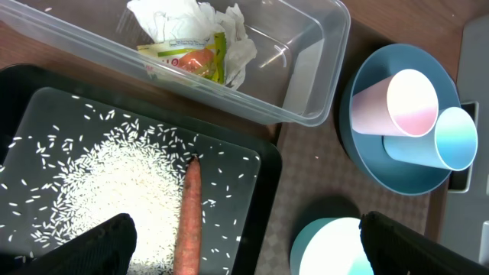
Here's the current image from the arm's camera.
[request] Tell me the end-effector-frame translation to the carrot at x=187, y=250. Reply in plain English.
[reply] 59 mm left, 141 mm down and 104 mm forward from the fingertips.
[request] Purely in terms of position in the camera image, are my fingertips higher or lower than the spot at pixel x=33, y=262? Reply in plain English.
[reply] The fingertips are higher in the camera image.
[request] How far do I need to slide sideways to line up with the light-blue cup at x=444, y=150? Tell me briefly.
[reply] 255 mm right, roughly.
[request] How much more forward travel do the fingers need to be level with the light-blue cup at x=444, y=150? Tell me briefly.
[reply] Roughly 206 mm.
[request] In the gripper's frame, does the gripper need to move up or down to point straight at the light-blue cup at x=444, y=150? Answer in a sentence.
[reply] In the gripper frame, the vertical direction toward the light-blue cup at x=444, y=150 is down.
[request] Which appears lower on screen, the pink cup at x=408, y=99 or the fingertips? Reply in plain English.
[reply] The fingertips are lower in the shot.
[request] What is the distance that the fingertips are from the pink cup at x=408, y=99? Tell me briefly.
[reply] Close to 295 mm.
